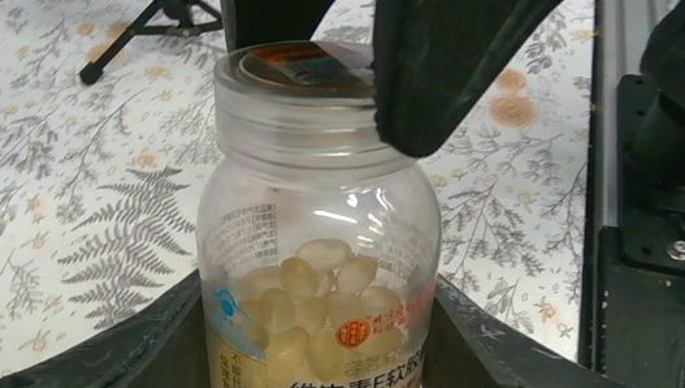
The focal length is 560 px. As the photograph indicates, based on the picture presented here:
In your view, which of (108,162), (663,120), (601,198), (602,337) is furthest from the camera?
(108,162)

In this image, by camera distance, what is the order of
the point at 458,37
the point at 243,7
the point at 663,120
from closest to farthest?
the point at 458,37 → the point at 243,7 → the point at 663,120

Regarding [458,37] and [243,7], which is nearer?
[458,37]

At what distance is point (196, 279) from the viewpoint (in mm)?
130

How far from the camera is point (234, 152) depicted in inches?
3.77

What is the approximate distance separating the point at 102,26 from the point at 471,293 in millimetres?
477

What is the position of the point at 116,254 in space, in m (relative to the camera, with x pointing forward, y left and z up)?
(0.416, 0.172, -0.046)

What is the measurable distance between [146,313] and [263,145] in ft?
0.143

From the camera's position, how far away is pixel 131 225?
1.418ft

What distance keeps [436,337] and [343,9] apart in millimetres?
533

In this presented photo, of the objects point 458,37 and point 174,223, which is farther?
point 174,223

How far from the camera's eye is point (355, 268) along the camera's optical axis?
9.7 centimetres

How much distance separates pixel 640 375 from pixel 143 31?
511 millimetres

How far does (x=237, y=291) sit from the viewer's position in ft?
0.333

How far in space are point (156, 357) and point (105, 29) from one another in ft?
1.937

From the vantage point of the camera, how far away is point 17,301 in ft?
1.291

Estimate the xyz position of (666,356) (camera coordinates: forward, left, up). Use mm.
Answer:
(355, -205, -103)

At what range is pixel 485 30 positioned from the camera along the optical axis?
0.082 meters

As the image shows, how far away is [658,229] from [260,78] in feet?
1.301

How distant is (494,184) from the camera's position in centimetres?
44.8

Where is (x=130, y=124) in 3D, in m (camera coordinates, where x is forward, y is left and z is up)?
(0.503, 0.193, 0.063)

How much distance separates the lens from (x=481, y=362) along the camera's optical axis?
0.087 meters

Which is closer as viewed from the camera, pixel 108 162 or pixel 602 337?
pixel 602 337
